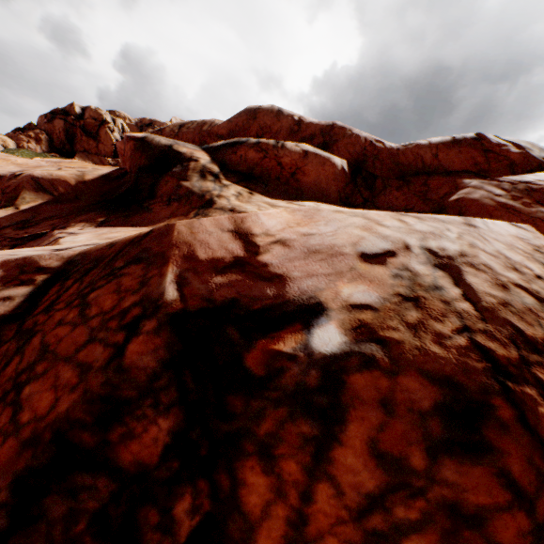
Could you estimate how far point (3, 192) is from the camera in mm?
13619

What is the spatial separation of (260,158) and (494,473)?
46.0ft

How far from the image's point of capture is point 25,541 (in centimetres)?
263

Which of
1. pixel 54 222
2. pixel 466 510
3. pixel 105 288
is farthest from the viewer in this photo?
pixel 54 222

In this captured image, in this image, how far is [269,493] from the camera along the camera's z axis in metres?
2.88

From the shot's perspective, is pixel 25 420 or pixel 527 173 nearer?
pixel 25 420

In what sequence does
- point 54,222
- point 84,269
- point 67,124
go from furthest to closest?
1. point 67,124
2. point 54,222
3. point 84,269

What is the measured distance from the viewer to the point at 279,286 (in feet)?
11.8

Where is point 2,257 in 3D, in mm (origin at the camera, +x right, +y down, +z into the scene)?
(-5128, -265, 5621)

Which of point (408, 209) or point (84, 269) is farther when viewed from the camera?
point (408, 209)

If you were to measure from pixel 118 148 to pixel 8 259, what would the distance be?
22.5 m

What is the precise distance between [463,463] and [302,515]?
1514 millimetres

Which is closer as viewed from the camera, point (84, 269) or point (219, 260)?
point (219, 260)

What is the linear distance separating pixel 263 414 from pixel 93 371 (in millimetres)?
1821

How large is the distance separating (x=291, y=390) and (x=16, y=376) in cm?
340

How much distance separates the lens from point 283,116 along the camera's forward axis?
17941mm

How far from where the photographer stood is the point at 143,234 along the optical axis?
15.3ft

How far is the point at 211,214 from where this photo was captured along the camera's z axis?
991 centimetres

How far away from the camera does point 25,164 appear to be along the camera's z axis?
18.2m

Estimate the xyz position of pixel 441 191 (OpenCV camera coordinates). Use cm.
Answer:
(769, -366, 1398)

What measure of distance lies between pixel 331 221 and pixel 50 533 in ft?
16.7

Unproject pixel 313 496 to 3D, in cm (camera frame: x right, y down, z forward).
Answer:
(39, 211, 276)

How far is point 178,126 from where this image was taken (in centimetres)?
2359
